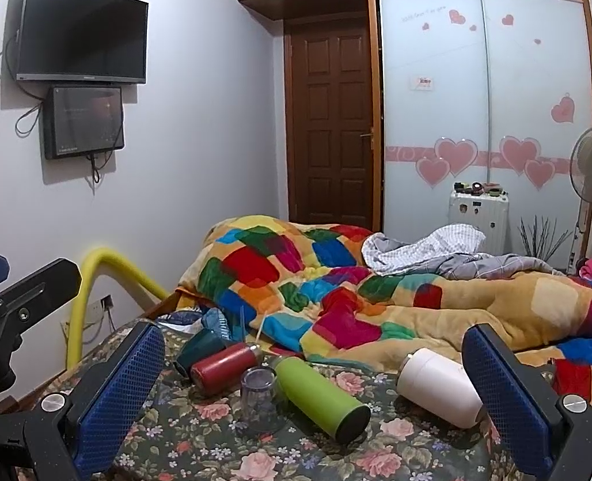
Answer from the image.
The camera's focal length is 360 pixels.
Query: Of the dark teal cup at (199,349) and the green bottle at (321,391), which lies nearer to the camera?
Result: The green bottle.
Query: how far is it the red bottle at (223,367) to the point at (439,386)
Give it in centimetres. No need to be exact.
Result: 34cm.
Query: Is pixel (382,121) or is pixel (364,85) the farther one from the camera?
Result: Pixel (364,85).
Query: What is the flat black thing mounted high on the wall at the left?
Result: It is a flat-screen television.
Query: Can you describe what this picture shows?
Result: A robot gripper faces a floral-covered surface with several bottles and a clear cup on it, with a bed under a colourful blanket behind and a screen on the wall.
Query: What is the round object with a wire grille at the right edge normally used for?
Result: Moving air to cool the room
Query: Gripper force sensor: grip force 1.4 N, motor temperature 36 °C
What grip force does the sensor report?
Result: The sensor reports a grip force of 1.4 N.
